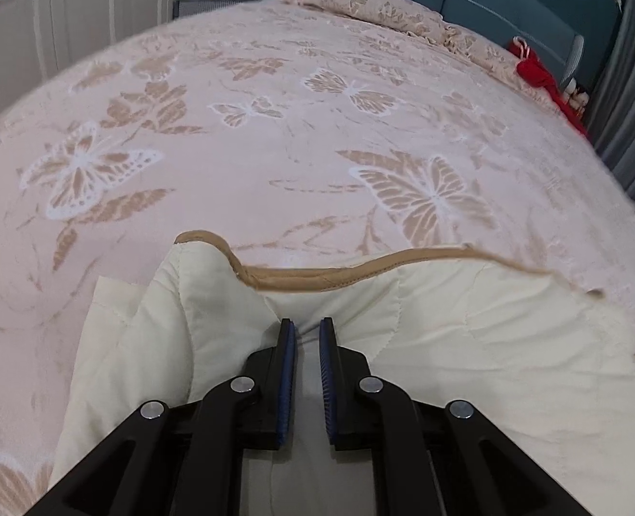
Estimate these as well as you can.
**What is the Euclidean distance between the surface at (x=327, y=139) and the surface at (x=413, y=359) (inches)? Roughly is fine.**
Approximately 7 inches.

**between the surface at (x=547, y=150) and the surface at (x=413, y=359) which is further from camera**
The surface at (x=547, y=150).

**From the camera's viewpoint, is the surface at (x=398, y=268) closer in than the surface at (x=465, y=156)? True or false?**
True.

